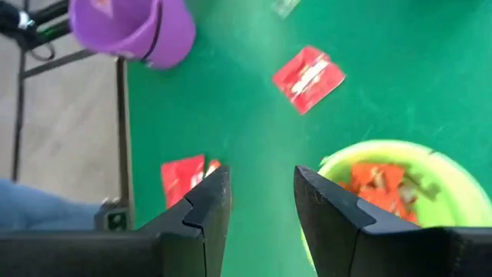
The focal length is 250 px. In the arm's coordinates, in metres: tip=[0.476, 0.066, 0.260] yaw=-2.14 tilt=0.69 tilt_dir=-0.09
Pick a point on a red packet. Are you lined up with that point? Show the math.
Red packet: at (310, 76)
Spot straight below the gripper: (318, 193)
Error right in the image ≈ 0.000 m
Error up in the image ≈ 0.164 m
Image right, in the arm's axes = (cos(yaw), sin(yaw)) = (cos(-2.14), sin(-2.14)) = (-0.539, -0.842)
Image up, in the arm's axes = (-sin(yaw), cos(yaw)) = (0.842, -0.539)
Move = error right * image right + error up * image up = 0.000 * (-0.539, -0.842) + 0.164 * (0.842, -0.539) = (0.138, -0.088) m
Target = tip + move = (0.476, 0.066) + (0.138, -0.088) = (0.614, -0.022) m
Length of the move = sqrt(0.138^2 + (-0.088)^2) = 0.164 m
Lined up (within 0.02 m)? 0.164 >= 0.02, so no
